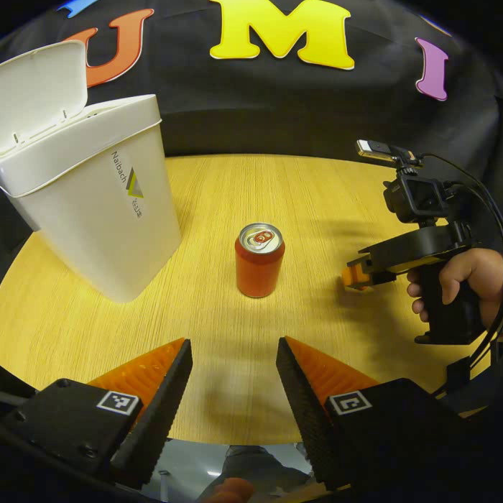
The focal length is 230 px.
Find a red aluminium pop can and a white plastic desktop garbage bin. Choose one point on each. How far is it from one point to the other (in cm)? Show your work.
Red aluminium pop can: pixel (259, 243), depth: about 26.3 cm
White plastic desktop garbage bin: pixel (77, 162), depth: about 15.4 cm
Gap in the image plane: about 18.6 cm
Depth gap = 26.3 - 15.4 = 10.9 cm
Total distance = sqrt(gap in the image plane^2 + depth gap^2) = sqrt(18.6^2 + 10.9^2) = 21.6 cm
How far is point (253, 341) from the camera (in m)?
0.288
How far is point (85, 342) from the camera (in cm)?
27.1
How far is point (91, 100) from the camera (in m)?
0.388
